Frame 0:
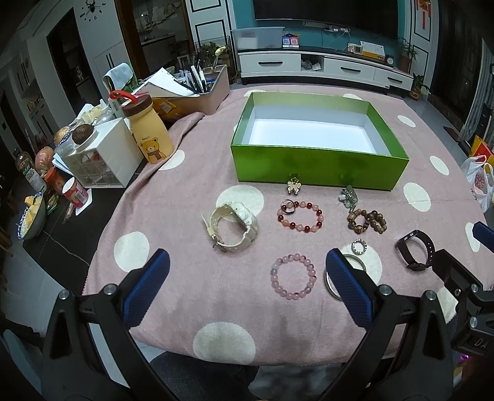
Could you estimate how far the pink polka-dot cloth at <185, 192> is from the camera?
It's roughly 31.1 cm from the lens.
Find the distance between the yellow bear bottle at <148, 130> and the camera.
Approximately 31.7 cm.
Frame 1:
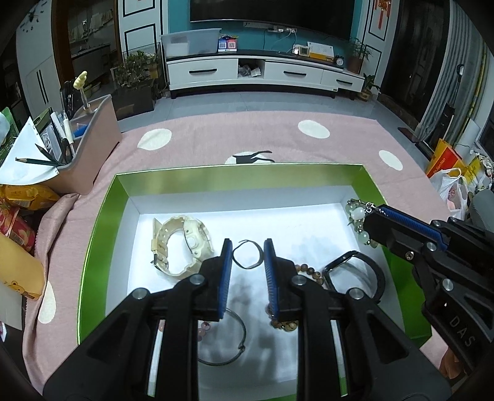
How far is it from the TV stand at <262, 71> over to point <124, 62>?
Around 127.8 cm, point to point.
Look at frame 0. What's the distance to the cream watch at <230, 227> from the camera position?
The depth is 26.1 cm.
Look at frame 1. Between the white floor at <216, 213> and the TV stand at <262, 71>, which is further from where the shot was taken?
The farther one is the TV stand.
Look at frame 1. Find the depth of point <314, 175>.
Roughly 19.3 cm from the viewpoint.
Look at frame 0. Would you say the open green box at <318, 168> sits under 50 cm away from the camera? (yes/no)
Yes
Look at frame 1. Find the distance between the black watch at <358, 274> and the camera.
Roughly 17.6 cm from the viewpoint.
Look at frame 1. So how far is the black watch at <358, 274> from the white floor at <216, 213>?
They're about 18.3 cm apart.
